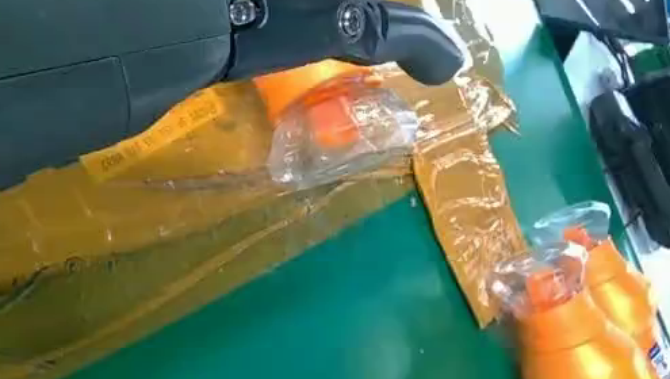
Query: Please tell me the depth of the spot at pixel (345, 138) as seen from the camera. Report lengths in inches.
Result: About 8.4 inches
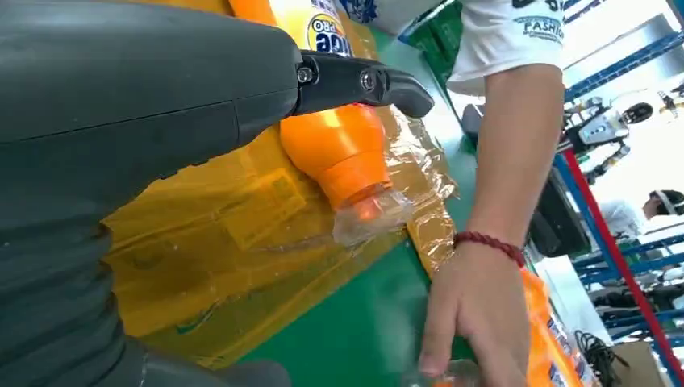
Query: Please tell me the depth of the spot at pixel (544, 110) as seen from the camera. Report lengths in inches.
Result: About 12.6 inches
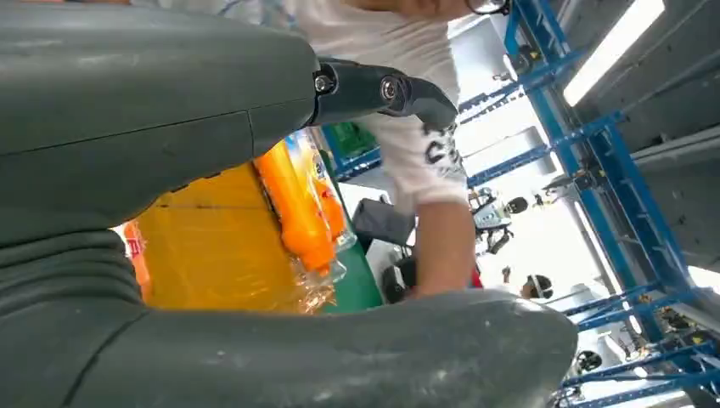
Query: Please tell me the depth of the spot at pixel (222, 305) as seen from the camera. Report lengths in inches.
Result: About 13.4 inches
